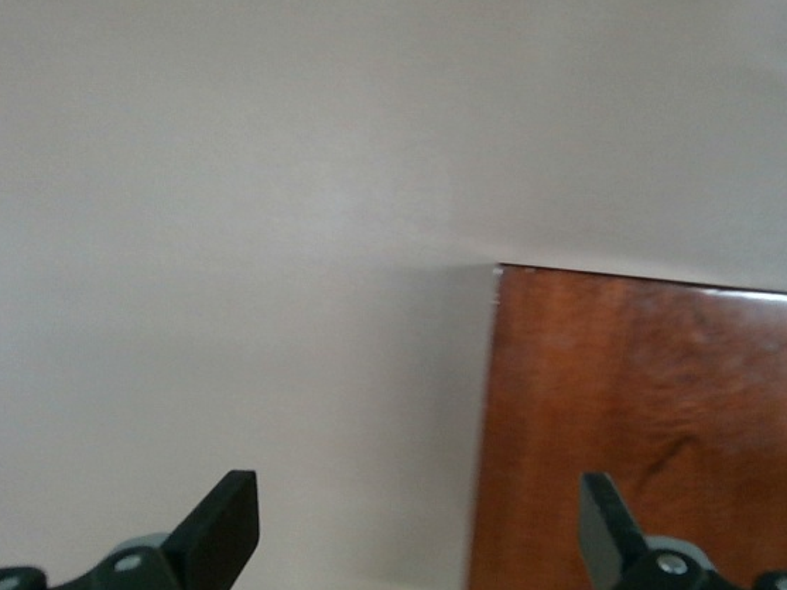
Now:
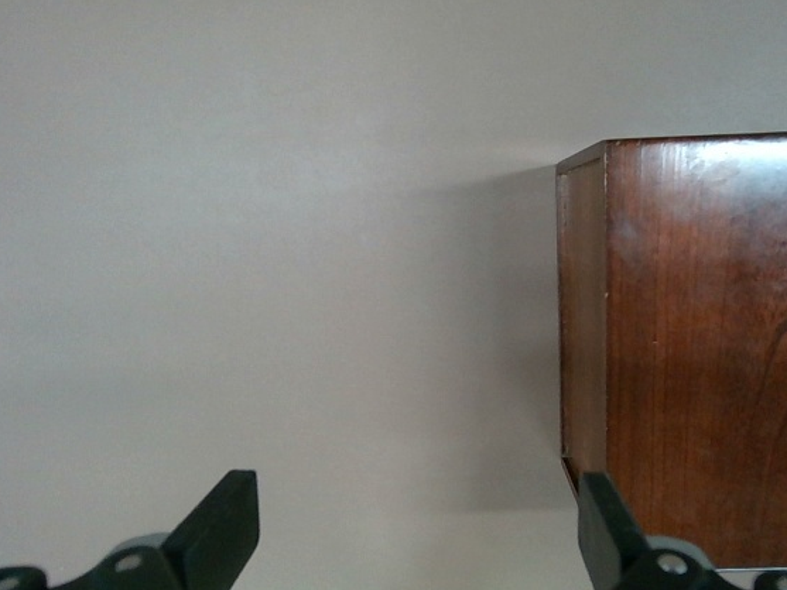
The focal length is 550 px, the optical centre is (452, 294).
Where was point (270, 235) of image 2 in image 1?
[249, 286]
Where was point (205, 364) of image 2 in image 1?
[174, 391]
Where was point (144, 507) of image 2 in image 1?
[100, 510]
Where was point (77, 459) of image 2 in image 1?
[53, 454]
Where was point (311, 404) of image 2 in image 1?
[258, 446]
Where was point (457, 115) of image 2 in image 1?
[427, 205]
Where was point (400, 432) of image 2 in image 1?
[332, 489]
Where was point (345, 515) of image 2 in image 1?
[270, 557]
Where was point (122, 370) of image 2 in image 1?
[105, 382]
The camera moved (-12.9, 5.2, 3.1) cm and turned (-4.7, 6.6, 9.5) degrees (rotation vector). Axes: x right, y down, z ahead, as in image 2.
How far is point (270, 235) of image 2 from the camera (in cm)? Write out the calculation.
In image 1: (249, 286)
Lens distortion: small
Without the rotation = (249, 286) rotated by (4.7, -6.6, -9.5) degrees = (171, 280)
Parallax in x = 171 - 270 = -99 px
Pixels from centre = 171 - 452 = -281 px
Depth = (focal length * move right - pixels from centre * move ahead) / parallax = (550 * (-12.9) - (-281) * 3.1) / (-99) = (-7095 - (-871.1)) / (-99) = -6223.9 / (-99) = 62.9 cm
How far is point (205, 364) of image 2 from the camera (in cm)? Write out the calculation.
In image 1: (174, 391)
Lens distortion: small
Without the rotation = (174, 391) rotated by (4.7, -6.6, -9.5) degrees = (112, 402)
Parallax in x = 112 - 205 = -93 px
Pixels from centre = 112 - 452 = -340 px
Depth = (focal length * move right - pixels from centre * move ahead) / parallax = (550 * (-12.9) - (-340) * 3.1) / (-93) = (-7095 - (-1054)) / (-93) = -6041 / (-93) = 65.0 cm
